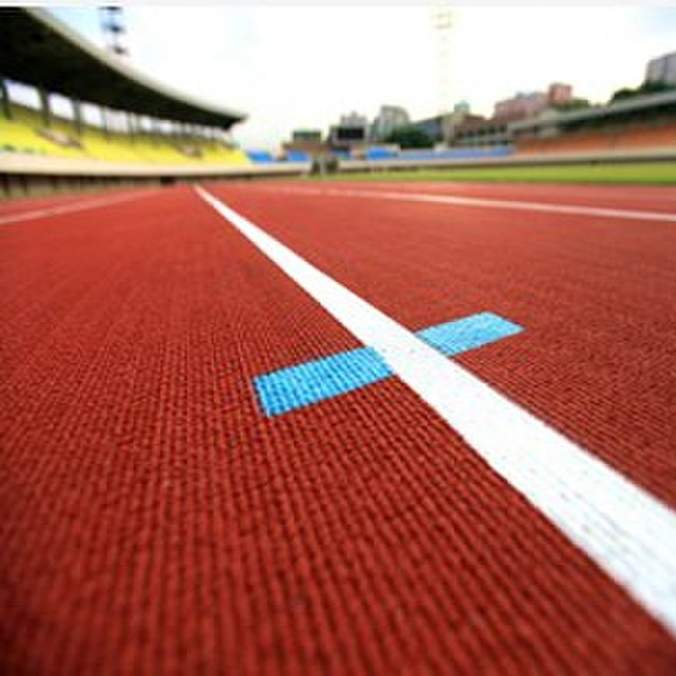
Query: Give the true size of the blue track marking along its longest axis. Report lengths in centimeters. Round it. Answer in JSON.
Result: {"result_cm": 25}
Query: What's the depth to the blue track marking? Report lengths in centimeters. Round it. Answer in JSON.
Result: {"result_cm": 45}
